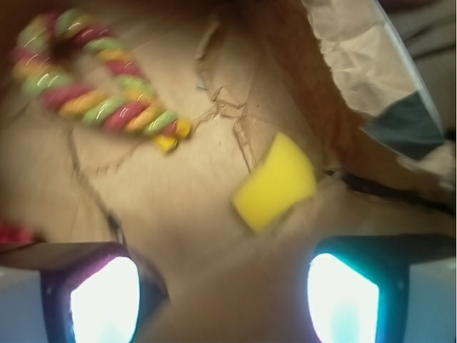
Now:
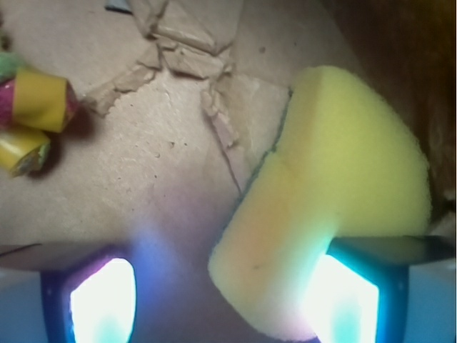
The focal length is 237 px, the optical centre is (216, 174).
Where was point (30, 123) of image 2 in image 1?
[179, 134]
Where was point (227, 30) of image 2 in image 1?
[244, 97]
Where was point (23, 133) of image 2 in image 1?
[173, 136]
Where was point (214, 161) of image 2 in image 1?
[236, 150]
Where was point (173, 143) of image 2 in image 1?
[220, 142]
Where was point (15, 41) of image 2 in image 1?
[160, 96]
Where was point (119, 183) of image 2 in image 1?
[200, 156]
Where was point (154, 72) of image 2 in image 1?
[215, 114]
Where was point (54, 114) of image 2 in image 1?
[186, 131]
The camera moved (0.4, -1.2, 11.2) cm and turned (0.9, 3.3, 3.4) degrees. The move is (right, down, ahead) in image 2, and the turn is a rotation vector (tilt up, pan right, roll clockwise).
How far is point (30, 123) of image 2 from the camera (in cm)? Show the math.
Same point in image 1: (179, 134)
Lens distortion: too large to triangulate
Depth by eye ≈ 4.8 cm
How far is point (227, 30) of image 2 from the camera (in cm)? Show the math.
Same point in image 1: (244, 97)
Lens distortion: small
With the camera's turn undone = (244, 97) rotated by (-0.9, -3.3, -3.4) degrees = (226, 100)
Disparity in y = 100 - 30 = 70 px
Pixels from centre = 100 - 174 = -74 px
Depth = (focal length · move down - pixels from centre · move ahead) / disparity = (237 · (-1.2) - (-74) · 11.2) / 70 = (-284.4 - (-828.8)) / 70 = 544.4 / 70 = 7.8 cm
